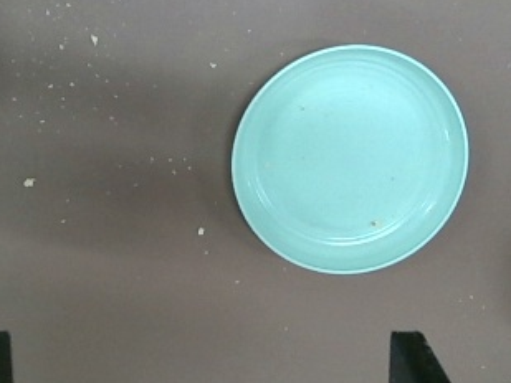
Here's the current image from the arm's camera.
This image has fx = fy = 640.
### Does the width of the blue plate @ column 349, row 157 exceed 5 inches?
yes

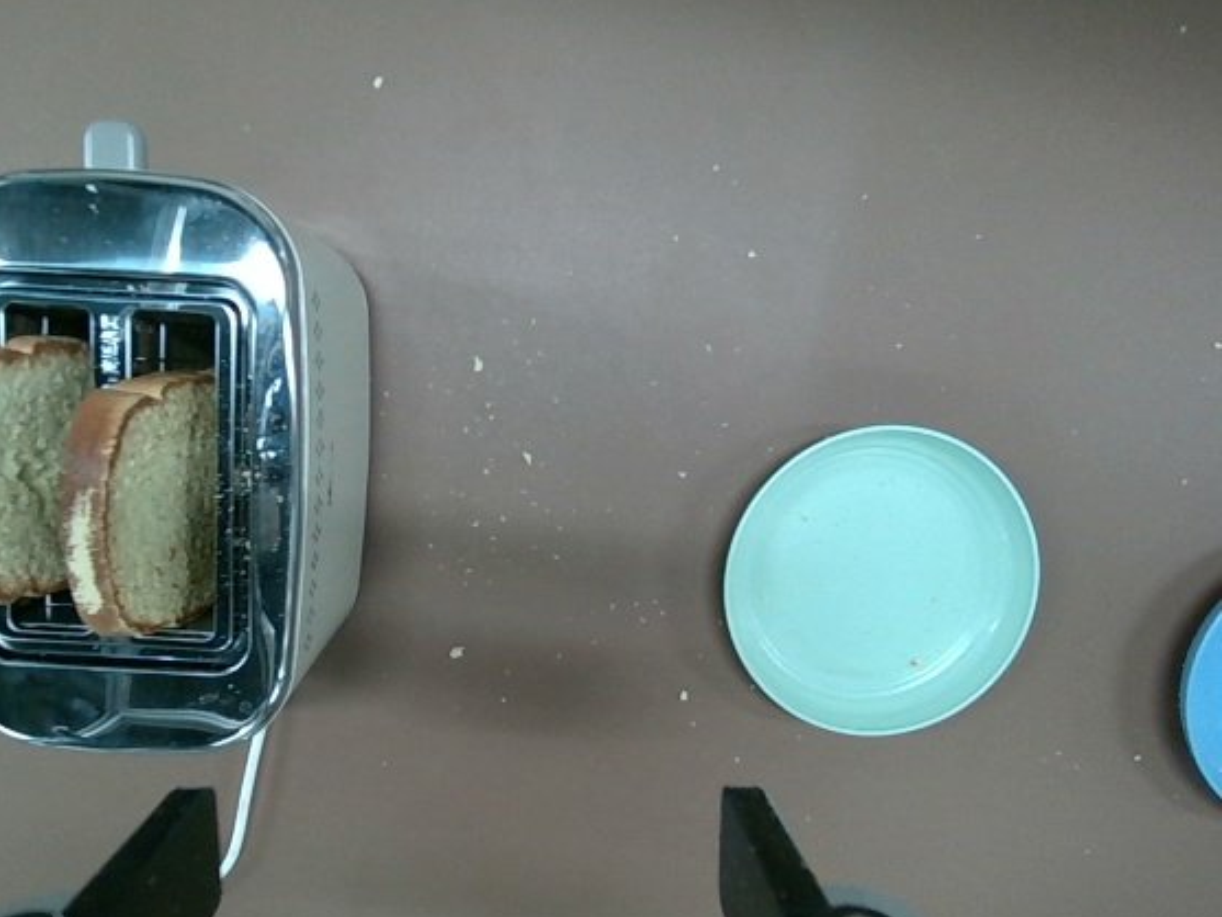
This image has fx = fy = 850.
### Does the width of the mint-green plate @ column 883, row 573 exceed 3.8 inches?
yes

